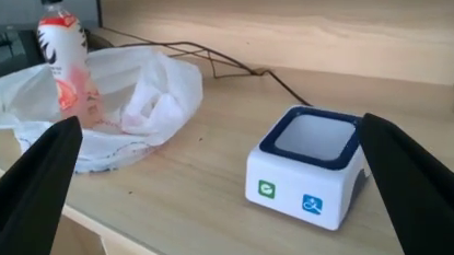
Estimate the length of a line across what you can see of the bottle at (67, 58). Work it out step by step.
True size ≈ 5.8 cm
Edges: (48, 64), (86, 53)
Size in pixels = √((86 − 48)² + (64 − 53)²) = 40 px
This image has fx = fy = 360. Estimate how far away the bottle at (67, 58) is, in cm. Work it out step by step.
Depth = focal length × true size ÷ size in pixels = 360 × 5.8 ÷ 40 = 52.2 cm
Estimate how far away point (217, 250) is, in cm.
33.8
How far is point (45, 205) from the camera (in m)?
0.09
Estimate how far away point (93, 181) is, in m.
0.46
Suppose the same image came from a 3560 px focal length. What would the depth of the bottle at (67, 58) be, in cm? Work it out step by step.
Depth = focal length × true size ÷ size in pixels = 3560 × 5.8 ÷ 40 = 516.2 cm
